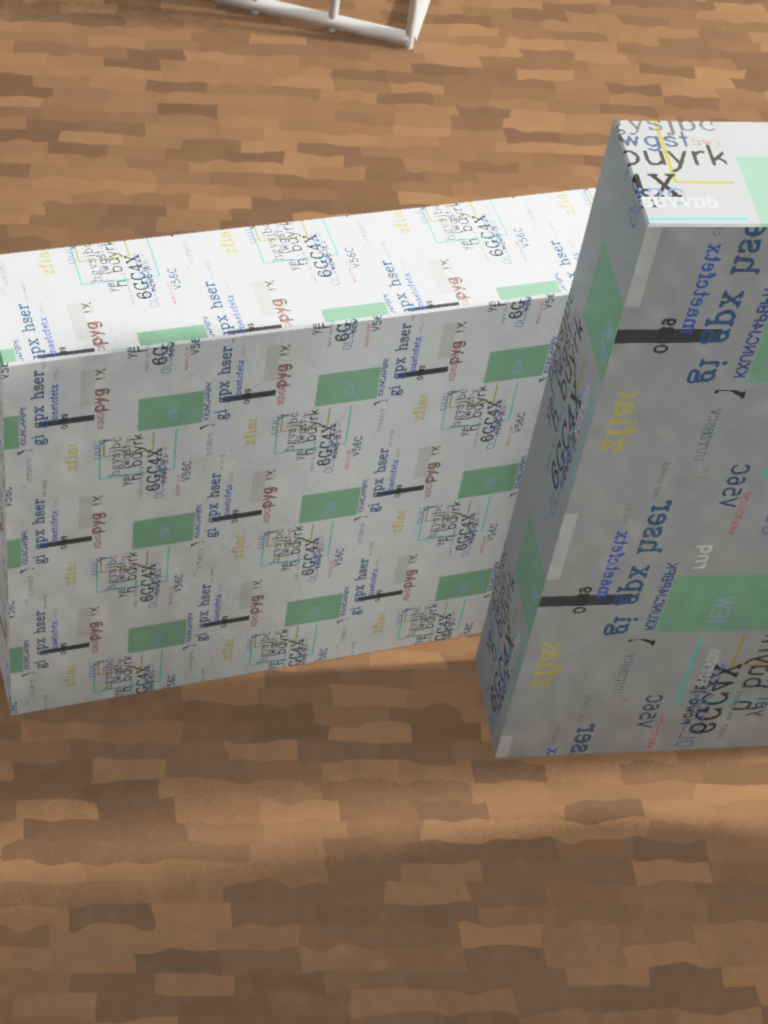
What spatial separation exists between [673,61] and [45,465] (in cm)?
59.7

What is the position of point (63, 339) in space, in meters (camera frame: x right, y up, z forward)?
(-0.109, 0.059, 0.696)

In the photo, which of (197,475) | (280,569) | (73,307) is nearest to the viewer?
(73,307)

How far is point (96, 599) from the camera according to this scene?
0.80 meters

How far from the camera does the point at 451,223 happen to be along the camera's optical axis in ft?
2.49

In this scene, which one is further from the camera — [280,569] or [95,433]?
[280,569]

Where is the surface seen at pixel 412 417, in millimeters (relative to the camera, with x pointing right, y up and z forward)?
(11, 36, 769)

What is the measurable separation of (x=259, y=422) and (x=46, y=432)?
7.9 centimetres

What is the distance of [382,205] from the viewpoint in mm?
1074

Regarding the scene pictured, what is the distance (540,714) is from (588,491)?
0.14m

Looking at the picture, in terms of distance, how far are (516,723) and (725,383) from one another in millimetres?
201

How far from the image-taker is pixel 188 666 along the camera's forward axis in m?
0.85

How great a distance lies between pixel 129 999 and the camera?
2.497 feet

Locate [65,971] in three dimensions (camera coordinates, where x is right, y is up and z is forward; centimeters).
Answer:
(-11.9, -17.2, 76.5)

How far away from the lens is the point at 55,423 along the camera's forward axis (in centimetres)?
71.4

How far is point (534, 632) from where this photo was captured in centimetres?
78.8

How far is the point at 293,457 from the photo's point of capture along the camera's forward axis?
766mm

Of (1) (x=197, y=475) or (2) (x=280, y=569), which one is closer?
(1) (x=197, y=475)

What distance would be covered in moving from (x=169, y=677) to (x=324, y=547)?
92 millimetres

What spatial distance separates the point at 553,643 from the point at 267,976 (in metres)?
0.17

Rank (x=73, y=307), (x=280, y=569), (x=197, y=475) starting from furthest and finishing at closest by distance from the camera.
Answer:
(x=280, y=569) → (x=197, y=475) → (x=73, y=307)

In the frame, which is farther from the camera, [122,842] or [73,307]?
[122,842]

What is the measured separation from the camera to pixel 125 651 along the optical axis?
32.55 inches
